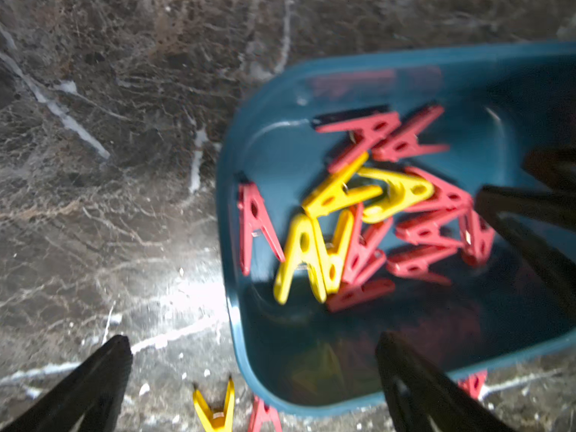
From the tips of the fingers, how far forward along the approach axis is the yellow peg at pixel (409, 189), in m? Roughly 0.101 metres
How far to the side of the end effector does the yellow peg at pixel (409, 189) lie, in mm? Right: 112 millimetres
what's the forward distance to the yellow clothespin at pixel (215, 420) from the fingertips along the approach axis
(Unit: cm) Roughly 3.8 centimetres
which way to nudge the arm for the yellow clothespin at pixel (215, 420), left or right Left
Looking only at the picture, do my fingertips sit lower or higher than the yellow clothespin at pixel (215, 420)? Higher
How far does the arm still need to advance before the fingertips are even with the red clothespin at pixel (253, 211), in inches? Roughly 3.3 inches
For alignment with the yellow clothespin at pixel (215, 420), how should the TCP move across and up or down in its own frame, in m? Left: 0.026 metres, down: 0.135 metres
